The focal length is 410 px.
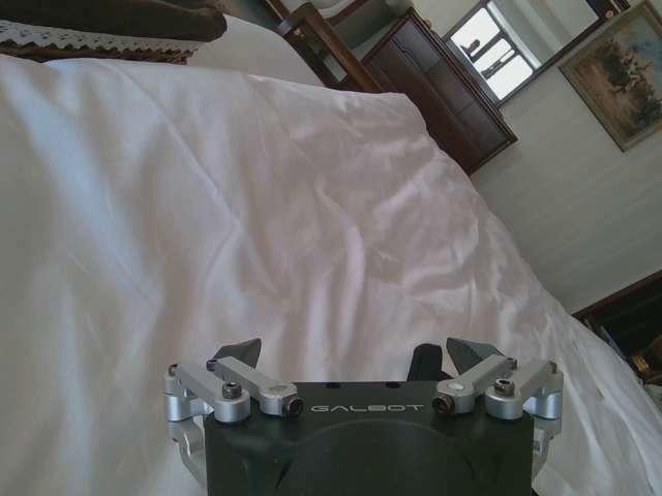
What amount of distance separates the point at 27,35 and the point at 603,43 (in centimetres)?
345.5

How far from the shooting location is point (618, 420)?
963 millimetres

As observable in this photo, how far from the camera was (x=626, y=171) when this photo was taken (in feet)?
9.729

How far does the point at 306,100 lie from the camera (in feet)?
1.937

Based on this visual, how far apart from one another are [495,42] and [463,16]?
0.988 feet

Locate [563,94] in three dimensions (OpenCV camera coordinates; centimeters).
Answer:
(166.7, -115.0, 292.4)

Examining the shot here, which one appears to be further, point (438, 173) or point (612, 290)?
point (612, 290)

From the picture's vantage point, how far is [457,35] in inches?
116.63

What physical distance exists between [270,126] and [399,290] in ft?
0.773

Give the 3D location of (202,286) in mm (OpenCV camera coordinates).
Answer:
(-84, 22, 262)

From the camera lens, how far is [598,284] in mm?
3281

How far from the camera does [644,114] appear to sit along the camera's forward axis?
9.241 feet

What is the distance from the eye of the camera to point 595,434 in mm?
773

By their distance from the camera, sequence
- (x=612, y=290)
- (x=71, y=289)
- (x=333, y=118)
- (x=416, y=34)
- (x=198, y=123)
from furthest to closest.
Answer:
(x=612, y=290) > (x=416, y=34) > (x=333, y=118) > (x=198, y=123) > (x=71, y=289)

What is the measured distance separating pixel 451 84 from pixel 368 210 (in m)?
2.504

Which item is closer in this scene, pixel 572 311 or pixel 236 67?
pixel 236 67

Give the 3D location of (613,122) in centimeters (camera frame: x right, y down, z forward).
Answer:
(200.9, -93.7, 288.7)

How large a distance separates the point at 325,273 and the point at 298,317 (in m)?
0.075

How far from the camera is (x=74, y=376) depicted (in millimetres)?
179

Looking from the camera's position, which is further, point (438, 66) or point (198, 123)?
point (438, 66)

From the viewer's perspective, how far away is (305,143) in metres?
0.513

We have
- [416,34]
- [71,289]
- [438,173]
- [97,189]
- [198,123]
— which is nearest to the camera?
[71,289]

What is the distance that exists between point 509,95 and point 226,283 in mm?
3265
